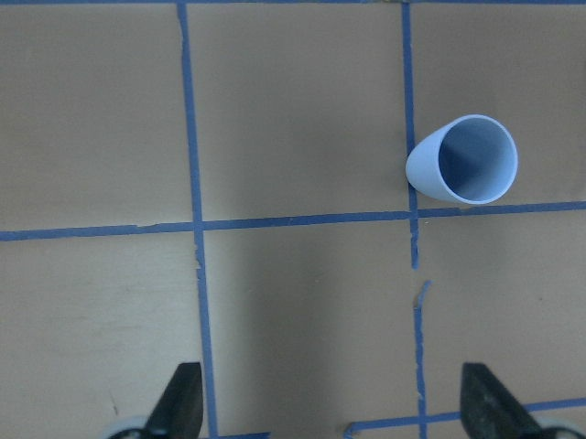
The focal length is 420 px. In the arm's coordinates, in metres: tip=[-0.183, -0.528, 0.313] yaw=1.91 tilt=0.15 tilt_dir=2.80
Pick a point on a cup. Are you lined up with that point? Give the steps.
Cup: at (467, 162)
Where the gripper would land: (282, 274)
Gap right in the picture: about 0.200 m
Gap up in the picture: about 0.119 m
Picture right, in the arm's axes = (cos(yaw), sin(yaw)) = (cos(1.91), sin(1.91)) = (-0.333, 0.943)
Picture up, in the arm's axes = (-sin(yaw), cos(yaw)) = (-0.943, -0.333)
Move = gap right * picture right + gap up * picture up = 0.200 * (-0.333, 0.943) + 0.119 * (-0.943, -0.333) = (-0.179, 0.149) m
Goal = tip + move = (-0.183, -0.528) + (-0.179, 0.149) = (-0.362, -0.379) m
Length of the move = sqrt((-0.179)^2 + 0.149^2) = 0.233 m
Lined up (within 0.02 m)? 0.233 >= 0.02, so no
